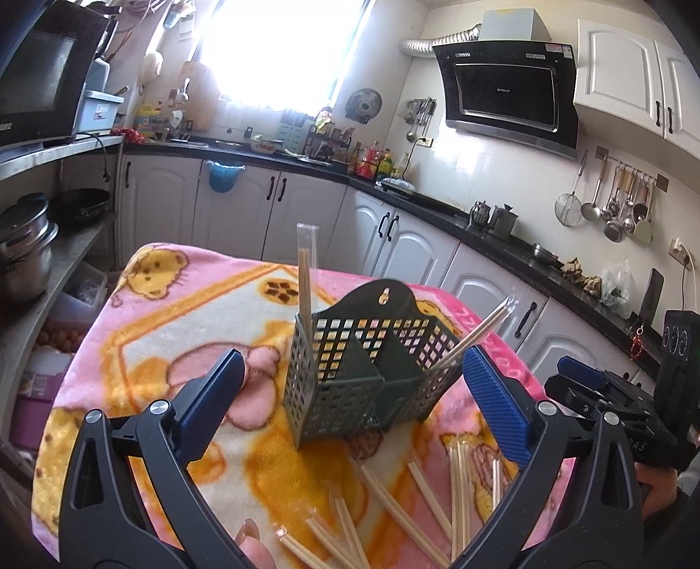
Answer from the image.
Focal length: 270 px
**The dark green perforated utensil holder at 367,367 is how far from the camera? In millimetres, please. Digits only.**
239

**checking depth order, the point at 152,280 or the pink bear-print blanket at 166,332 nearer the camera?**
pink bear-print blanket at 166,332

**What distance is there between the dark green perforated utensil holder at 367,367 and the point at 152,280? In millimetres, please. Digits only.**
399

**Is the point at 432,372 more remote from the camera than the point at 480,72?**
no

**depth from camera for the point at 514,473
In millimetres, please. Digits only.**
237

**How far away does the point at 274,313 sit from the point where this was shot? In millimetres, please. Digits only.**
427

